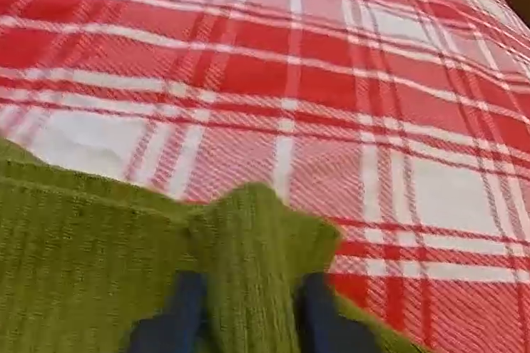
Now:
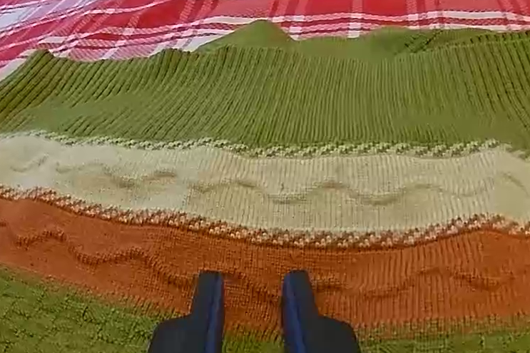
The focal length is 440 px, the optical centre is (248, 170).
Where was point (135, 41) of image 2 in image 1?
out of view
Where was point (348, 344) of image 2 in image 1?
on the gripper
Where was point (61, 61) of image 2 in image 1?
out of view
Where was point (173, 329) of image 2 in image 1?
on the gripper
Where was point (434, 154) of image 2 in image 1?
out of view
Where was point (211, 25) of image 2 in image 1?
out of view
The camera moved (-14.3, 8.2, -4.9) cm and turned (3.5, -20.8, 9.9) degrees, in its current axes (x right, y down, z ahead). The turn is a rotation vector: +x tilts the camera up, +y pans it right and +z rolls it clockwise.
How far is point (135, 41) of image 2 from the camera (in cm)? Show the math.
Same point in image 1: out of view, so can't triangulate
Depth: about 29.1 cm
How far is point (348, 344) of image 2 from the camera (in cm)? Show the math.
Same point in image 1: it moves with the camera, so can't triangulate
Depth: about 8.6 cm
